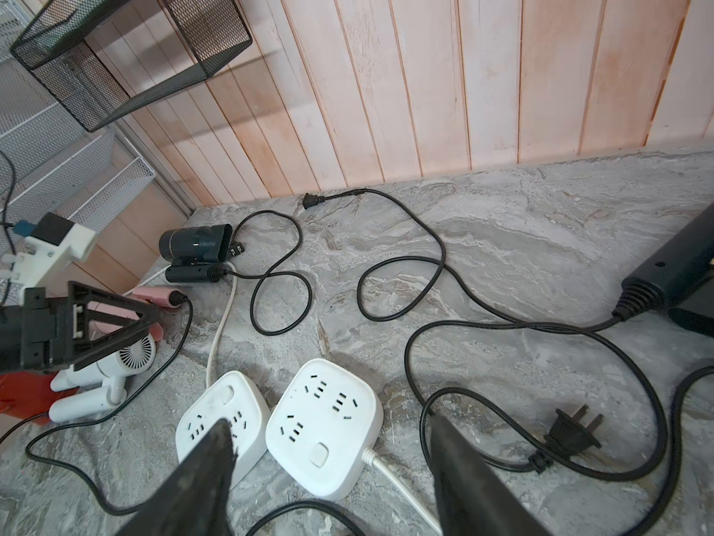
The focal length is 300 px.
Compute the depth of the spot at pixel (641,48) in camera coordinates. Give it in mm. 347 mm
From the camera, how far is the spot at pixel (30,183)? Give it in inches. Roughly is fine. 19 in
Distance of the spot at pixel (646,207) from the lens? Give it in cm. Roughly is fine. 34 cm
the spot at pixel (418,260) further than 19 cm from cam Yes
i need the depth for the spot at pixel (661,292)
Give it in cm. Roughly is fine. 26 cm
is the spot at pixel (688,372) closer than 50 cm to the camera Yes
